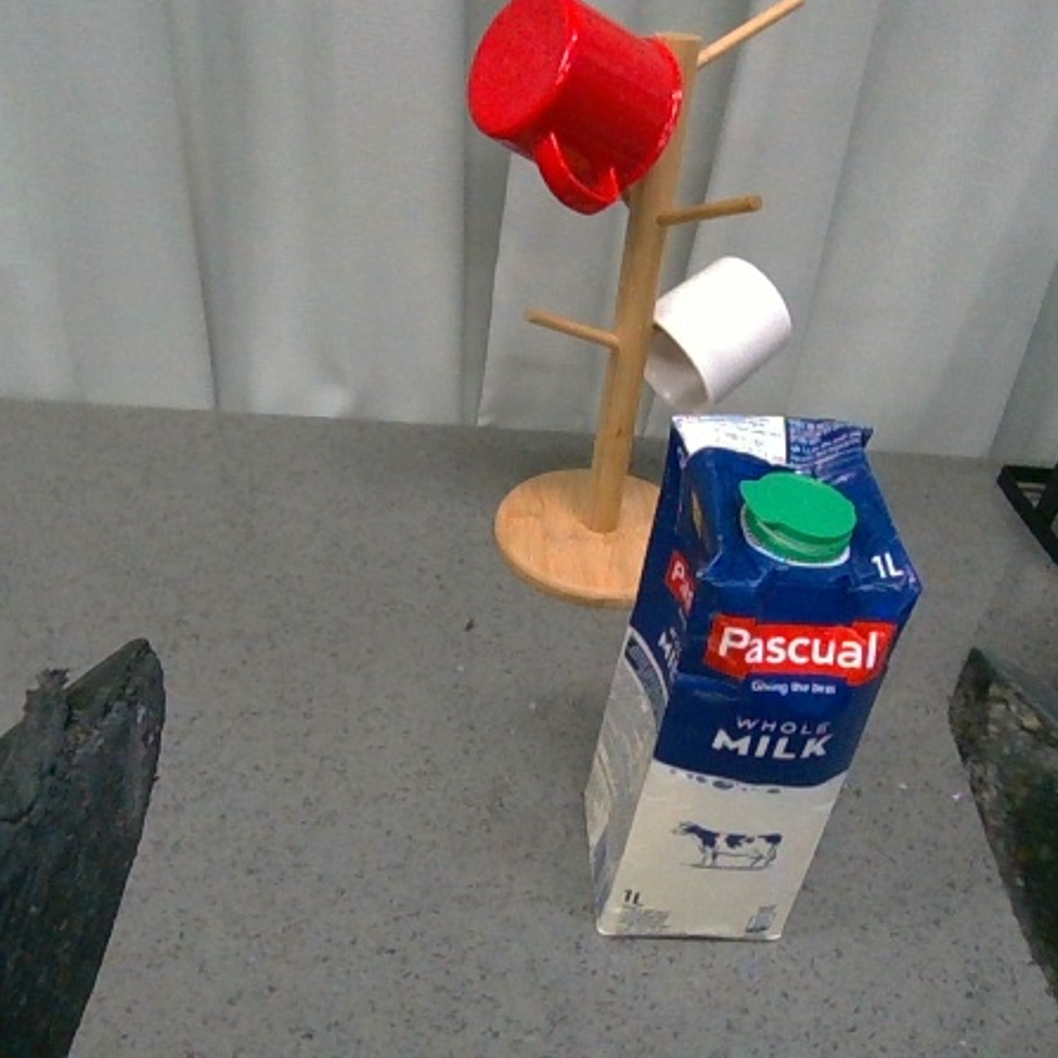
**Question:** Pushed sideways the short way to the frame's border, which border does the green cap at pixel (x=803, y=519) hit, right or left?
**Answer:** right

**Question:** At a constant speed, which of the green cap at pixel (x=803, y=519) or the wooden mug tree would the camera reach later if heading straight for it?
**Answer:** the wooden mug tree

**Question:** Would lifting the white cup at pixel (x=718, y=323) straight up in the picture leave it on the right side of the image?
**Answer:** yes

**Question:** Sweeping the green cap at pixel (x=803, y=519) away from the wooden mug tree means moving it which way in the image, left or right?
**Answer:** right

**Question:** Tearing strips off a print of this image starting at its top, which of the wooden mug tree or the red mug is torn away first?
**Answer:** the red mug

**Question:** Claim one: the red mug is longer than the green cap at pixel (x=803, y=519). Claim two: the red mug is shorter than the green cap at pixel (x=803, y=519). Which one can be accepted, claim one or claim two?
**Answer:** claim one

